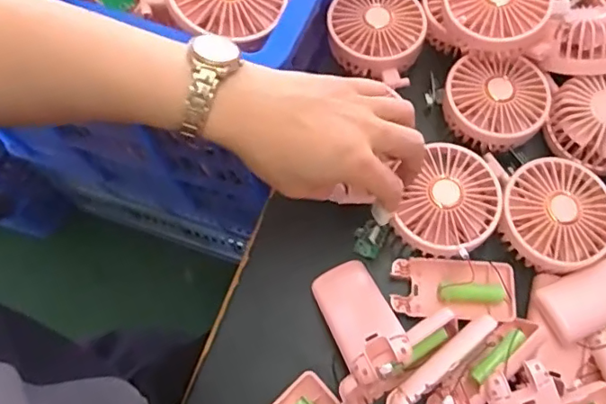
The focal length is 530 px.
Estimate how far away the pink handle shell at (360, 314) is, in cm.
37.3
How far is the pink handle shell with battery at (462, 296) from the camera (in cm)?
41.7
